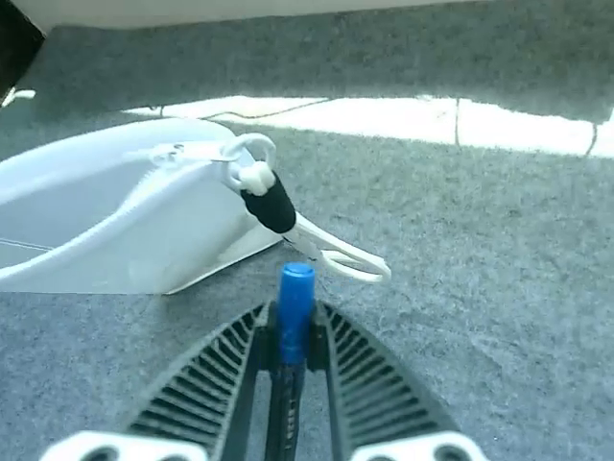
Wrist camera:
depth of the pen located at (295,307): 12.4 cm
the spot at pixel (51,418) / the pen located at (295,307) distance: 33.1 cm
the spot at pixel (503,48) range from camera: 36.4 cm
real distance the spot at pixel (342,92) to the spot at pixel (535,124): 16.6 cm
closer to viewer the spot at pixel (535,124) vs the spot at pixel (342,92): the spot at pixel (535,124)
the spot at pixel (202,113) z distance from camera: 44.8 cm
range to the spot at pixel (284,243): 35.0 cm
